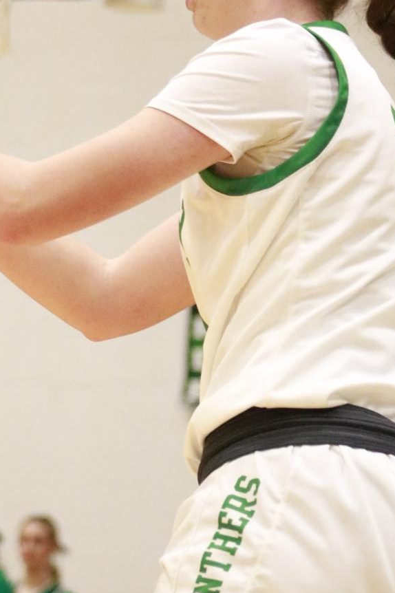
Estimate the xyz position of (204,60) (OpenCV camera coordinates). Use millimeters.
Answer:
(8, -269, 3796)

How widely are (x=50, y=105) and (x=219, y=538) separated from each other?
14.8 meters

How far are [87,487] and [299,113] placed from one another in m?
13.9

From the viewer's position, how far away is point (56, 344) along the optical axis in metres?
18.0

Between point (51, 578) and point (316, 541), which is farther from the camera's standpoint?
point (51, 578)

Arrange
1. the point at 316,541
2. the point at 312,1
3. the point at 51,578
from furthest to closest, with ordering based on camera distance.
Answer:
the point at 51,578, the point at 312,1, the point at 316,541

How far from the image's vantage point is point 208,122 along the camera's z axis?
3.72 meters

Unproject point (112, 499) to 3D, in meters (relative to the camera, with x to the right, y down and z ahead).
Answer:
(-0.45, 1.06, 17.51)

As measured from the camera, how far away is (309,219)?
12.3 ft

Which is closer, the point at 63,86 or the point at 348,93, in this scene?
the point at 348,93

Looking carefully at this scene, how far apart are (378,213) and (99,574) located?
13.8 metres

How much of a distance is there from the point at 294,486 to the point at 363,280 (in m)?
0.28

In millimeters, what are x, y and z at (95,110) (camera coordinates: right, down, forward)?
(-553, -1015, 18129)

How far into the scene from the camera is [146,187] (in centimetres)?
374

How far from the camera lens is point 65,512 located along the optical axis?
58.2ft

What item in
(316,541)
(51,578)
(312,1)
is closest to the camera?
(316,541)

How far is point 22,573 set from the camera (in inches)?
696

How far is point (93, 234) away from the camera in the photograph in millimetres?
18051

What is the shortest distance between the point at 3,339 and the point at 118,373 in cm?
91

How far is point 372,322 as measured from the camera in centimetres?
369

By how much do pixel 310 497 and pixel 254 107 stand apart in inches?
18.7

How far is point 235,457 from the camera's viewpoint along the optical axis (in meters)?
3.69

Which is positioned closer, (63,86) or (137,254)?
(137,254)
